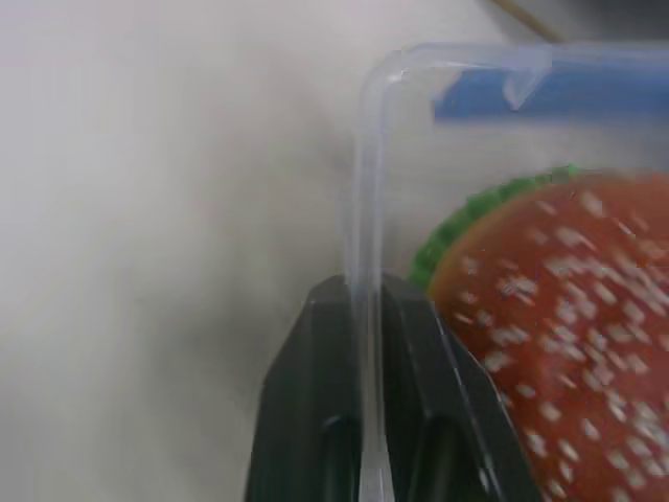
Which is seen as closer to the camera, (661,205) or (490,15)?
(661,205)

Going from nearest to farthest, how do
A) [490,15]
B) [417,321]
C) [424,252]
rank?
[417,321]
[424,252]
[490,15]

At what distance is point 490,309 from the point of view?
8.7 cm

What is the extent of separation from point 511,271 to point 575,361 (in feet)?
0.071

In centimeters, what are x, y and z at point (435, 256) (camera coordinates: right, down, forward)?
(2.7, 0.1, 10.9)

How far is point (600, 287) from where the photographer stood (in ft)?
0.276

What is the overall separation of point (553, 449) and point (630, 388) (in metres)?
0.019

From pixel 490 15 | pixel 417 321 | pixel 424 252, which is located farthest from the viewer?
pixel 490 15

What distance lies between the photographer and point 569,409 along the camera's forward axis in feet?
0.264

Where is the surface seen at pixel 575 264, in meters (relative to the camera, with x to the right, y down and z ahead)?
(0.051, 0.002, 0.086)

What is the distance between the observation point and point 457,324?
0.294ft

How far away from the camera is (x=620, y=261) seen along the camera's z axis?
0.085 metres

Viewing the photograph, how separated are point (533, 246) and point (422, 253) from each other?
0.035m

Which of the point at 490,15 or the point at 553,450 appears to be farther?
the point at 490,15

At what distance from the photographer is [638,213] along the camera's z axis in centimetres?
8.9

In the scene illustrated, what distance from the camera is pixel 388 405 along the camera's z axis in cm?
7.4

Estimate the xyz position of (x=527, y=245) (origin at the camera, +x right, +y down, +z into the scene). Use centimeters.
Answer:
(4.2, -0.2, 9.0)

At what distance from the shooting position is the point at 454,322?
0.090 metres

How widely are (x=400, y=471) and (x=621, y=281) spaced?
59 mm

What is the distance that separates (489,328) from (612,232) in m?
0.034

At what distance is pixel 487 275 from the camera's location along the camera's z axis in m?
0.090

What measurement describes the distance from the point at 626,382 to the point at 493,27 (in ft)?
0.678

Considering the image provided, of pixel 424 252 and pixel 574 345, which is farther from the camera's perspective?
pixel 424 252
